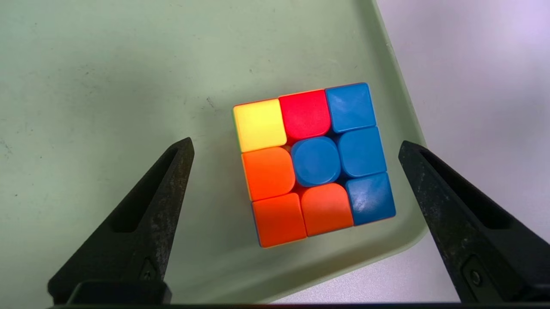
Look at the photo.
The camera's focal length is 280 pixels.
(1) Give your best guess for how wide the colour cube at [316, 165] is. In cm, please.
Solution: 5.5cm or so.
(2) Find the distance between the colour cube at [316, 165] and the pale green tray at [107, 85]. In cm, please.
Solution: I get 12.8cm.
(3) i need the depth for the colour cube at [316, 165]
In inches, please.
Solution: Maybe 4.2in.
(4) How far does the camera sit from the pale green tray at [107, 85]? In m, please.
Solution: Approximately 0.155m.
